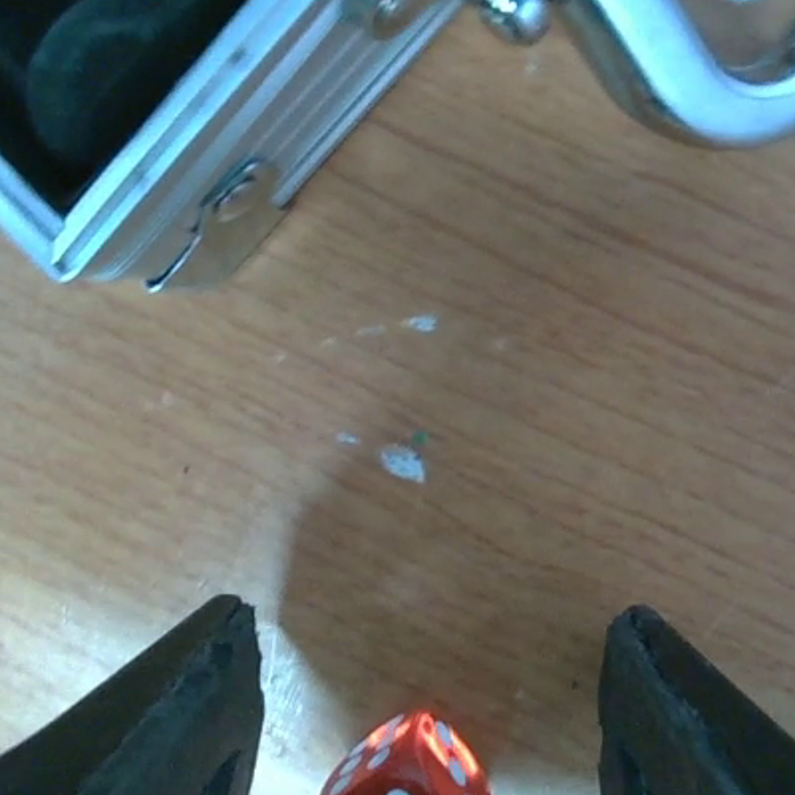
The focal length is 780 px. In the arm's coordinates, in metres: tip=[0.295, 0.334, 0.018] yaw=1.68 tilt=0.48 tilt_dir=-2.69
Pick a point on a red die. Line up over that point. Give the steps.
Red die: at (404, 782)
Where the gripper would land: (448, 616)
Gap right in the picture ~ -0.002 m
Gap up in the picture ~ -0.013 m
Picture right, in the arm's axes = (cos(yaw), sin(yaw)) = (cos(1.68), sin(1.68)) = (-0.109, 0.994)
Picture up, in the arm's axes = (-sin(yaw), cos(yaw)) = (-0.994, -0.109)
Move = gap right * picture right + gap up * picture up = -0.002 * (-0.109, 0.994) + (-0.013) * (-0.994, -0.109) = (0.013, -0.001) m
Goal = tip + move = (0.295, 0.334) + (0.013, -0.001) = (0.308, 0.333) m
Length of the move = sqrt(0.013**2 + (-0.001)**2) = 0.013 m
Lined up before moving (within 0.02 m)? 0.013 < 0.02, so yes
